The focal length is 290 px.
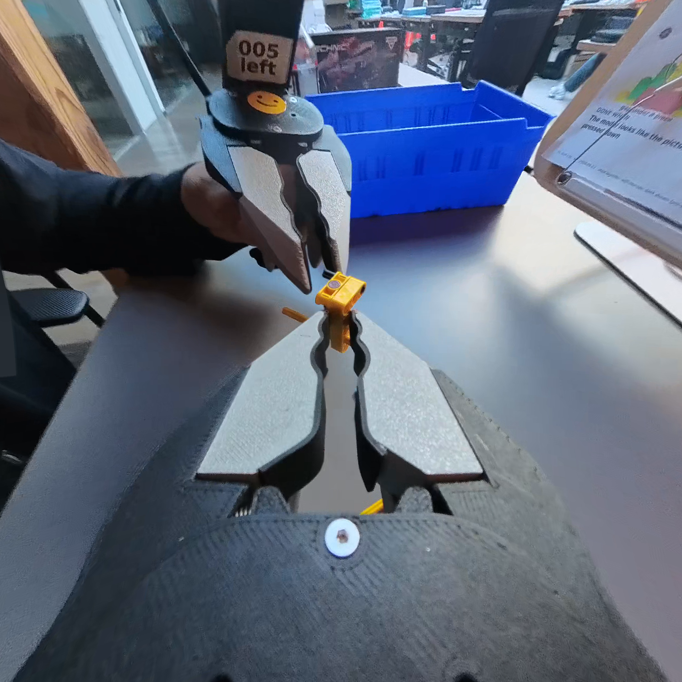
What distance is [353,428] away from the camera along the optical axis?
205 millimetres

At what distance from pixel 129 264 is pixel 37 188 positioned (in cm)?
9.6

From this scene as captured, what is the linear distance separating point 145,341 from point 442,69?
500.6 centimetres

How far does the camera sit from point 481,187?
374mm

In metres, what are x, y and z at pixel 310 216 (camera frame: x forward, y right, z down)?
(0.182, -0.019, -0.079)

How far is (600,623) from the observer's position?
0.044 meters

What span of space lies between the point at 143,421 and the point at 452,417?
230 mm

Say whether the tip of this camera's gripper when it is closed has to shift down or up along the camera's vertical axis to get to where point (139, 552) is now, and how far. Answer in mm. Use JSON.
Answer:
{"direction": "down", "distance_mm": 52}

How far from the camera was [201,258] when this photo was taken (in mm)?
316

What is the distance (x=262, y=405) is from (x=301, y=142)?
186 millimetres

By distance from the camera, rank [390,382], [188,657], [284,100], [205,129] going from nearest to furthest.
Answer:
[188,657], [390,382], [205,129], [284,100]

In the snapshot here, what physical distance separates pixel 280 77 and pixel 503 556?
0.888 feet

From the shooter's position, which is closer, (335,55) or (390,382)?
(390,382)

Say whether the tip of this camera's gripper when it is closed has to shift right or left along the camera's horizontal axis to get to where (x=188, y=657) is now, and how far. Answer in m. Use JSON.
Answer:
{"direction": "left", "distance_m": 0.020}

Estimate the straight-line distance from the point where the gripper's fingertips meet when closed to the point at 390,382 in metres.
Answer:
0.070

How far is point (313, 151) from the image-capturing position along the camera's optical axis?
18.8cm

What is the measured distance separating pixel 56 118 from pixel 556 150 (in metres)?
1.078

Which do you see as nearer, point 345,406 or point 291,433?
point 291,433

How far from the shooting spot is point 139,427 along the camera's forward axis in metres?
0.213

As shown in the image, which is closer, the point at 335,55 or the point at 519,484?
the point at 519,484

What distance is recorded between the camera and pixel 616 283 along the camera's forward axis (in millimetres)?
288

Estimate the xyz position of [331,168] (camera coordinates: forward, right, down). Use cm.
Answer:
(18.5, -0.6, -11.1)

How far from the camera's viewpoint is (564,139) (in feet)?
0.950

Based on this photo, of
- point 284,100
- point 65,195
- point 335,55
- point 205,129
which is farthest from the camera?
point 335,55

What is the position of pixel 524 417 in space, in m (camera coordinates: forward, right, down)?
(0.204, 0.131, 0.054)

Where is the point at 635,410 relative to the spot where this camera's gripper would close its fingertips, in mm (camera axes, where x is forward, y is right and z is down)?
(50, 210, 63)

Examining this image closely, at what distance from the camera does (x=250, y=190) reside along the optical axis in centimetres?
15.9
